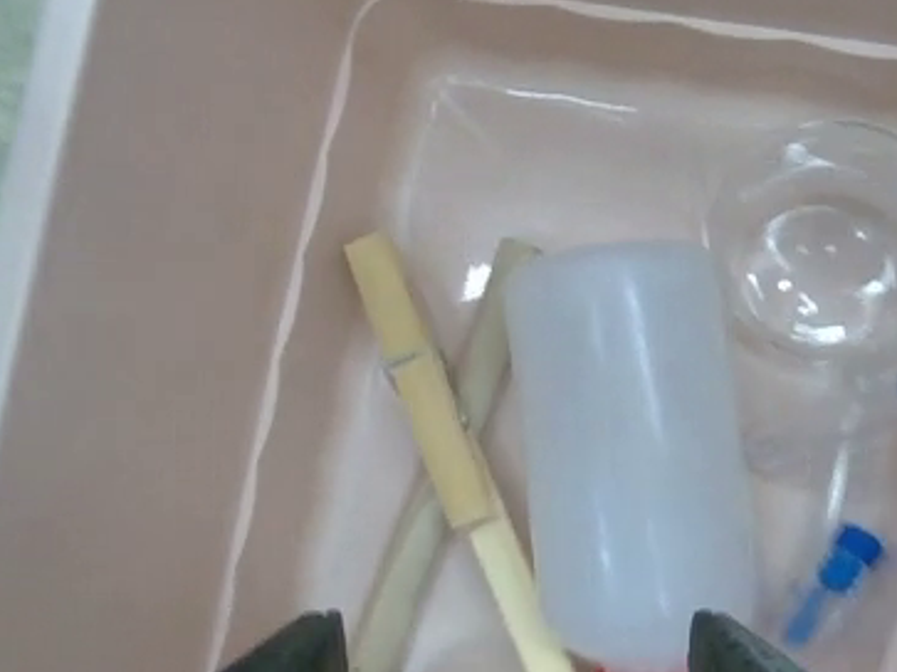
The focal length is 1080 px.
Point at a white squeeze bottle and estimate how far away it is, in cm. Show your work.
Position in the image: (638, 485)
Endpoints: (531, 539), (750, 514)
Size in pixels = sqrt((750 - 531)^2 + (539 - 514)^2) = 220 px
Actual size: about 5.7 cm
Depth = focal length * actual size / size in pixels = 1080 * 5.7 / 220 = 28.0 cm
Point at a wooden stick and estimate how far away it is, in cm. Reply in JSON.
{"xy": [455, 465], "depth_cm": 31.5}
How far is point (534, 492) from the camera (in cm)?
28.7
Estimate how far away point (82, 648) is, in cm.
25.0
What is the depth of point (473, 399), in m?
0.326
